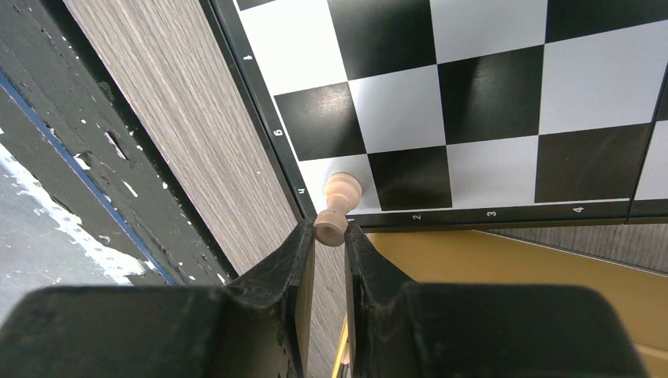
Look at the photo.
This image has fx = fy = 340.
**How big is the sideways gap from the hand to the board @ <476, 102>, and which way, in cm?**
5.2 centimeters to the right

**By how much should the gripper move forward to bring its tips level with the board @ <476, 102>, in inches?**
0.7 inches

